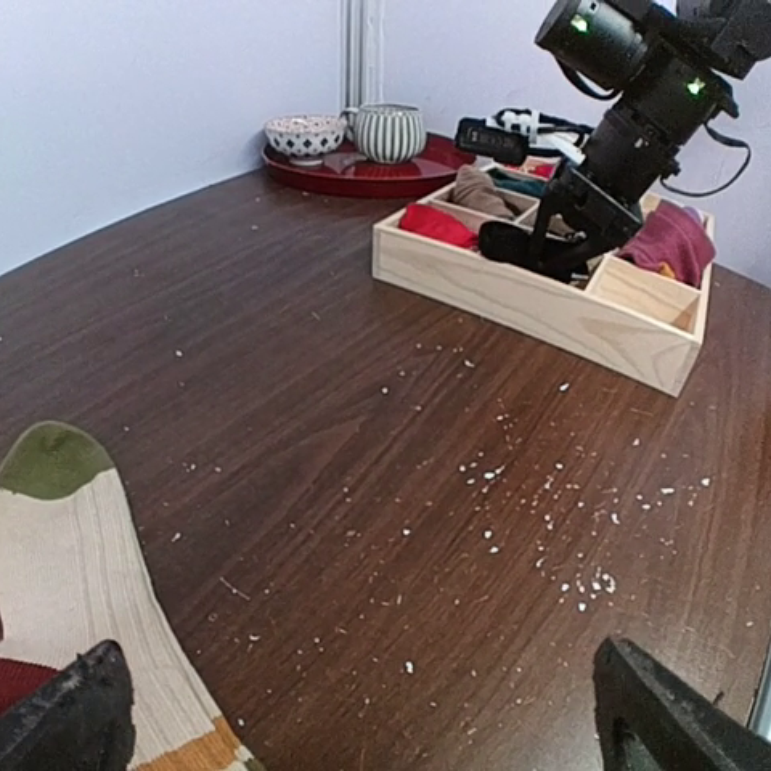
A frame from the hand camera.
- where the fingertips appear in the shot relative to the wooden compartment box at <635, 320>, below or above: Below.
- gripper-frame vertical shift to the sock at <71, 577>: Down by 8.5 cm.
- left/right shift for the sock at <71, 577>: Left by 14.0 cm.
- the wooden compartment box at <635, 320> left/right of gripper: Right.
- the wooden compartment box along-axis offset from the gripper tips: 27.1 cm.
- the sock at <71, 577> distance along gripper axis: 10.4 cm.
